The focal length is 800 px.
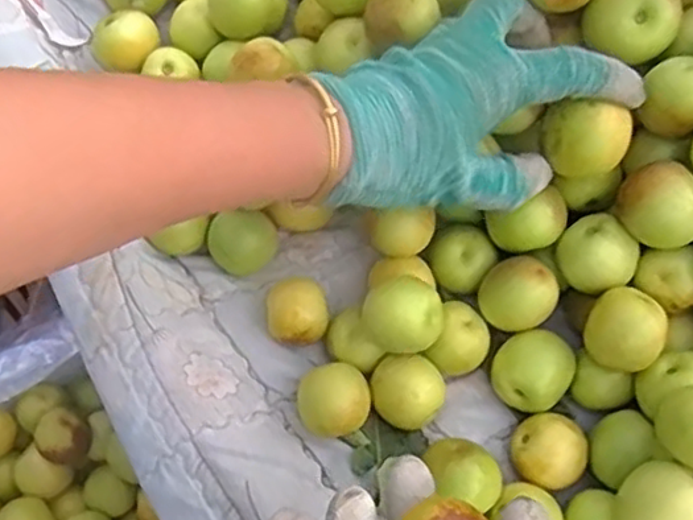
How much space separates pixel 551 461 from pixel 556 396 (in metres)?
0.032

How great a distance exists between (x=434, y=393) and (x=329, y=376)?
0.051m

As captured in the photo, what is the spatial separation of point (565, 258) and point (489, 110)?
0.280 feet

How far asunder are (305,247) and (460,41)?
0.440 ft

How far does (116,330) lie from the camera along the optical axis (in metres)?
0.388

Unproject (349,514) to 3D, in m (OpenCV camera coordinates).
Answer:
(0.001, 0.092, 0.286)

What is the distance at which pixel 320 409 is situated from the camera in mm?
373

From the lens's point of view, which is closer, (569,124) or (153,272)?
(569,124)

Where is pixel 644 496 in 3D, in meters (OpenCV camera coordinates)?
(0.125, 0.100, 0.338)

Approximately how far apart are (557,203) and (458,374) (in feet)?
0.312

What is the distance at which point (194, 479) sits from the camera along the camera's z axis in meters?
0.369

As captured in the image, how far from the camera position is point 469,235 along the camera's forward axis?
0.407 meters

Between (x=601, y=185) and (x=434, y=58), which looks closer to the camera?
(x=434, y=58)

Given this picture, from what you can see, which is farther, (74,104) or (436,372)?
(436,372)

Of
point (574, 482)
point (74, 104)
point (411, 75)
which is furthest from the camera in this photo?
point (574, 482)

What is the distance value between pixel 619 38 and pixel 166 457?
11.24 inches

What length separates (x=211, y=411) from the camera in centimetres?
37.4

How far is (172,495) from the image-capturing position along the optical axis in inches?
14.69

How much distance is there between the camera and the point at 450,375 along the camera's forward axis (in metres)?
0.403

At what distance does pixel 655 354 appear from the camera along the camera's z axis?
1.195 feet

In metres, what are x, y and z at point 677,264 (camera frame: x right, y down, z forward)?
(0.152, 0.003, 0.380)

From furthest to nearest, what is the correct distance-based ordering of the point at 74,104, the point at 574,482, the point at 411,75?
1. the point at 574,482
2. the point at 411,75
3. the point at 74,104

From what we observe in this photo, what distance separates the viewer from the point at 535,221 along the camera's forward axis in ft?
1.268
